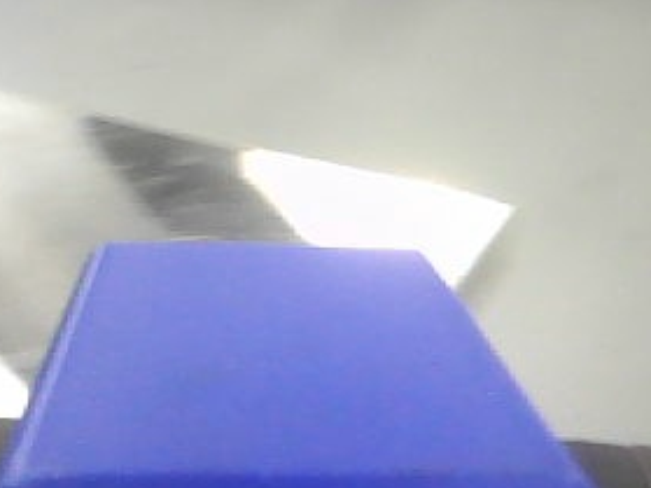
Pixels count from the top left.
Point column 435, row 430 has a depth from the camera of 0.090 meters.
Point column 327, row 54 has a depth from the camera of 2.320 meters.
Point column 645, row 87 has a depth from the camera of 2.145 meters.
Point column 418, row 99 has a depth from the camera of 2.160 meters.
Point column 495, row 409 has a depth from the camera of 0.094 meters.
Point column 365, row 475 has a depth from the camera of 0.083 meters.
